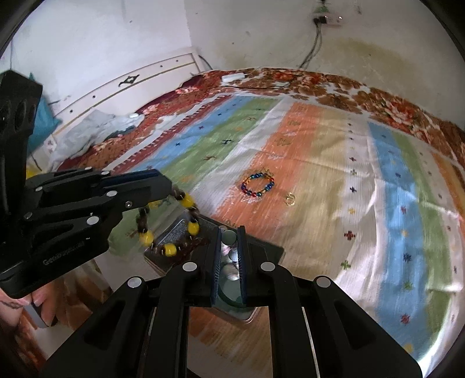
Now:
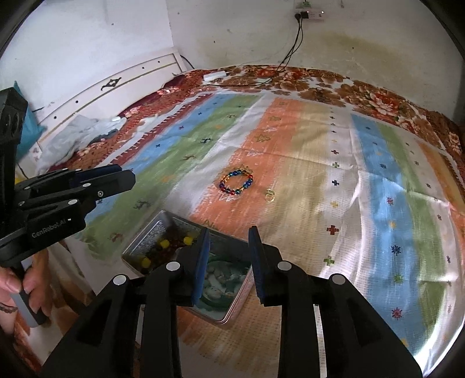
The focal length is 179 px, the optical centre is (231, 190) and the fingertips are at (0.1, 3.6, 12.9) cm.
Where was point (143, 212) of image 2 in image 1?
[163, 210]
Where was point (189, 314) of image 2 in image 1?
[208, 314]
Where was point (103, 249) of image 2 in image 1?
[120, 245]
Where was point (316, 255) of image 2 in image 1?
[333, 259]
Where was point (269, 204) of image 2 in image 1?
[290, 208]
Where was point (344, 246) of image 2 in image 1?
[360, 251]
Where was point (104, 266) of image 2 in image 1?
[121, 262]
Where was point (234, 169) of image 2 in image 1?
[255, 172]
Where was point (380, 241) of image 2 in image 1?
[393, 248]
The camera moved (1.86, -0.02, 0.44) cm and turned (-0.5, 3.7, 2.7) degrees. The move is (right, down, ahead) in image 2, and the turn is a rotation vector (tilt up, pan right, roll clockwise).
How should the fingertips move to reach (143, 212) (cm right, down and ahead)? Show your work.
Match in image 1: (163, 210)
Lens distortion: small
With the camera's turn undone = (163, 210) rotated by (0.5, -3.7, -2.7) degrees = (151, 212)
Disparity in x = 151 − 143 = 8 px, too small to triangulate
Estimated depth ≈ 30.0 cm
Right of the camera ≈ -16.4 cm
Down from the camera ≈ 4.1 cm
From the fingertips = (right, down, depth) − fingertips = (-16.4, 4.1, 30.0) − (0.1, 3.6, 12.9) = (-16.5, 0.5, 17.1) cm
Between the fingers? no
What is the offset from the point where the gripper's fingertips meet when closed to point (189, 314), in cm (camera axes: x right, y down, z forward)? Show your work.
Match in image 1: (208, 314)
Lens distortion: too large to triangulate
Estimated depth ≈ 17.9 cm
Right of the camera ≈ -5.3 cm
Down from the camera ≈ 15.4 cm
From the fingertips = (right, down, depth) − fingertips = (-5.3, 15.4, 17.9) − (0.1, 3.6, 12.9) = (-5.4, 11.8, 5.0) cm
Between the fingers? no
